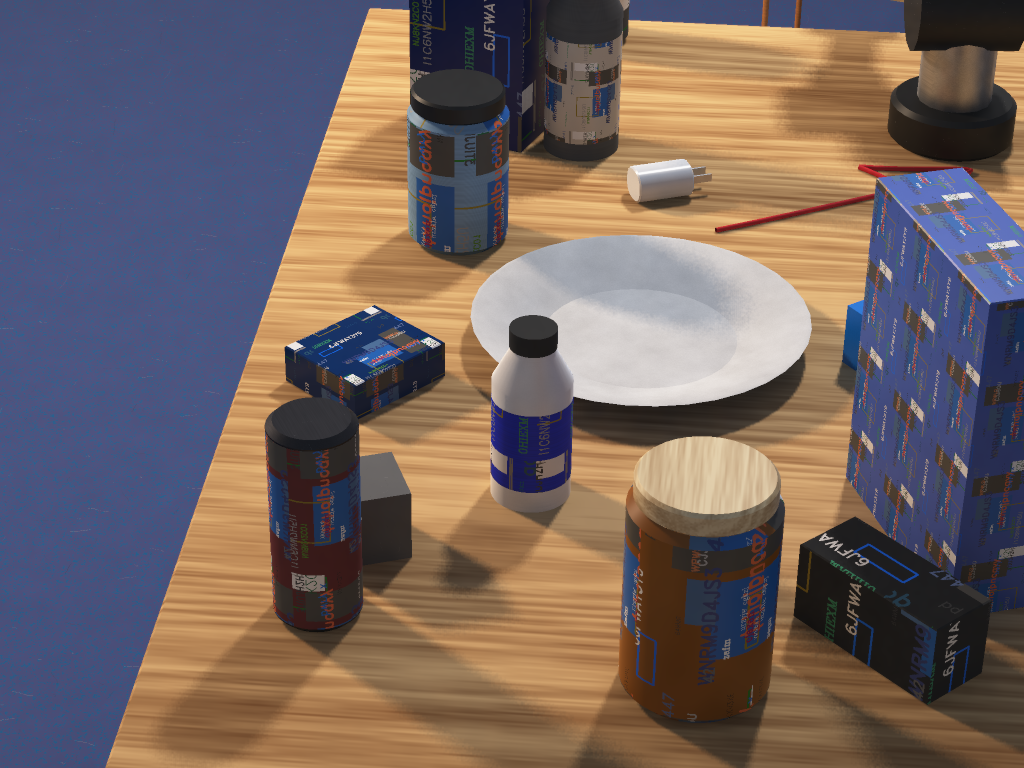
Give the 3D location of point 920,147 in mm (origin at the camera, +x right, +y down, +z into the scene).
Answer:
(329, -191, 1957)

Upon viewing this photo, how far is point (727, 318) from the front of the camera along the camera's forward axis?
173.0 cm

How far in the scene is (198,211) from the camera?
349.5 centimetres

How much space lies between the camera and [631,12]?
413.2cm

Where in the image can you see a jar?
[700,579]

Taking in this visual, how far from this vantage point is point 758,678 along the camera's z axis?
1350mm

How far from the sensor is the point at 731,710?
134.7cm

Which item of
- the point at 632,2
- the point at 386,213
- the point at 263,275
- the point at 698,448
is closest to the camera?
the point at 698,448

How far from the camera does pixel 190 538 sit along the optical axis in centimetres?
149.9

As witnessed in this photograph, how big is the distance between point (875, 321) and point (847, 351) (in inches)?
7.79

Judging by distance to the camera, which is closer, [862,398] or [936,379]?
[936,379]

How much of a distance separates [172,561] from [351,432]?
1.447 m

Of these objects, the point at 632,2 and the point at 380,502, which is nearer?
the point at 380,502

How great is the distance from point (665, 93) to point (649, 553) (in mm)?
831

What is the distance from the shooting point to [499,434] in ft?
4.950

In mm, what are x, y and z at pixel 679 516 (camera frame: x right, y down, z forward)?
(88, 70, 1283)

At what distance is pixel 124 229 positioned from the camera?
11.306 ft

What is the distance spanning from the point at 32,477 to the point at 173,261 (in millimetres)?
548
